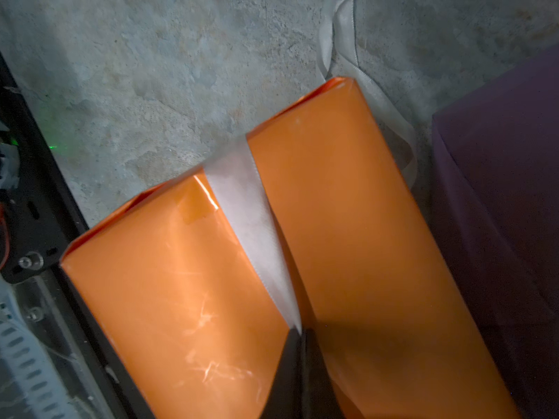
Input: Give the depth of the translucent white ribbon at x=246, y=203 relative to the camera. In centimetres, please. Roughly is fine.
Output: That's 9 centimetres.
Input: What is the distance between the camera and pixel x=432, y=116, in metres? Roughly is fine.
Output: Pixel x=432, y=116 sits about 0.18 metres away.
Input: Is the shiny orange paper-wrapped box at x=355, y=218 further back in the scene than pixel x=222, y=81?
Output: no
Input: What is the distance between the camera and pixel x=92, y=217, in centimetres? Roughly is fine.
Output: Its depth is about 22 centimetres.
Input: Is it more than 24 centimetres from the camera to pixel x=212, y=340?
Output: no
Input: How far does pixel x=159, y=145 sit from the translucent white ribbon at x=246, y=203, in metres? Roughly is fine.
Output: Best guess: 0.15 metres.
